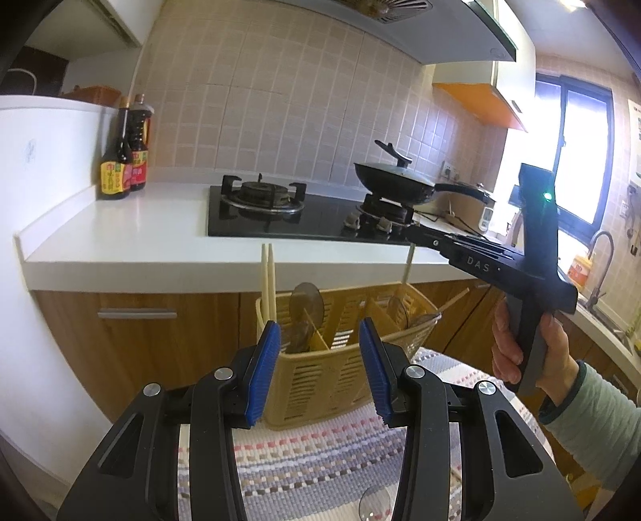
Prompt: At what distance from the camera does the spot at pixel x=421, y=113 appear in centimetres?
Response: 95.7

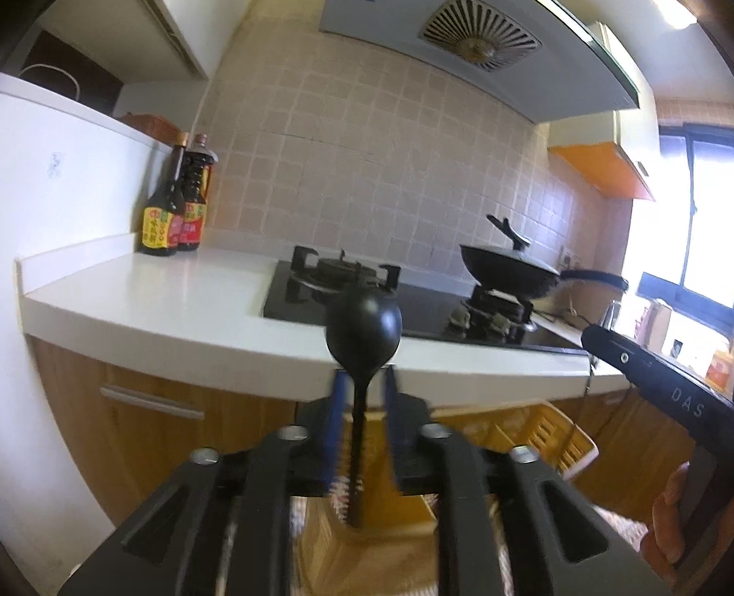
Prompt: At what distance from the camera does the spot at pixel x=314, y=163 appear in centimetres?
Response: 76.0

